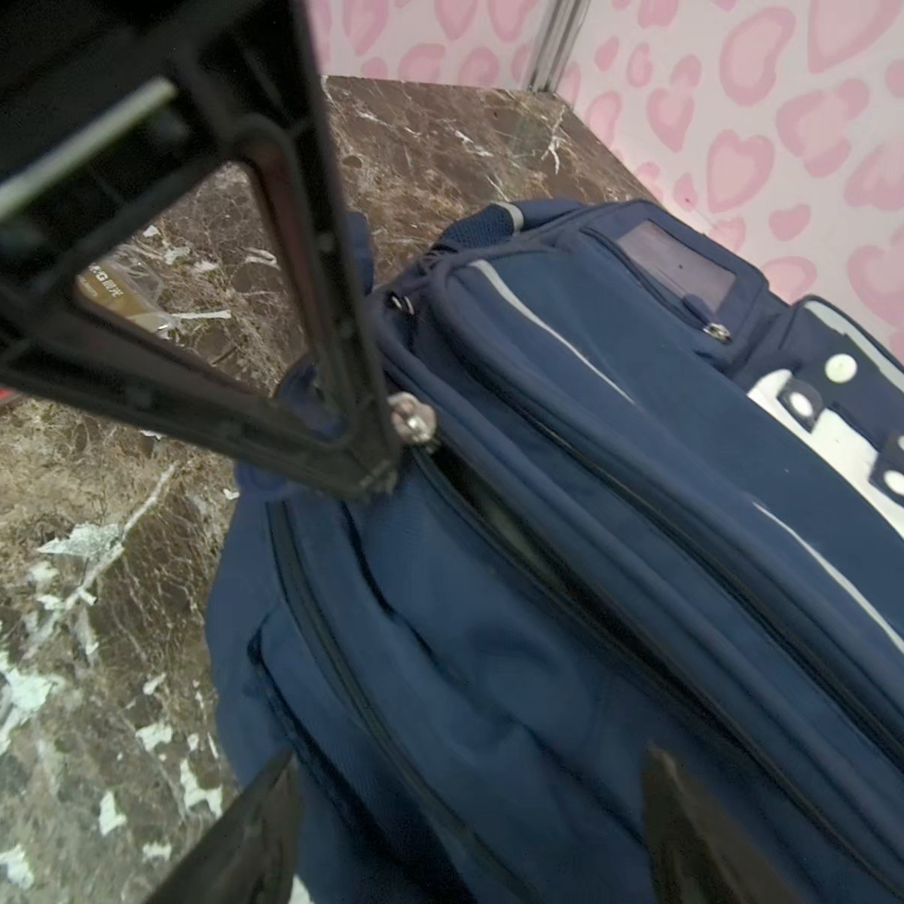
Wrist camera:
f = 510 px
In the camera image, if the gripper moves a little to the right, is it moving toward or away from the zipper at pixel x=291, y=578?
Away from

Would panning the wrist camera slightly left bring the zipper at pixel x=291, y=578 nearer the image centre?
Yes

